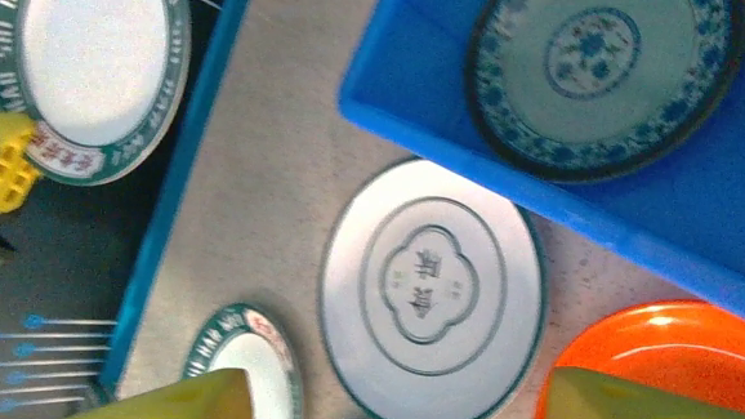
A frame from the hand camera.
* **hand lateral shift for the orange-red plate @ (686, 348):** right by 14 centimeters
* **fingertips to the blue plastic bin @ (705, 217):** 21 centimeters
* **the orange-red plate @ (686, 348) approach depth from the jaw tips:** 12 centimeters
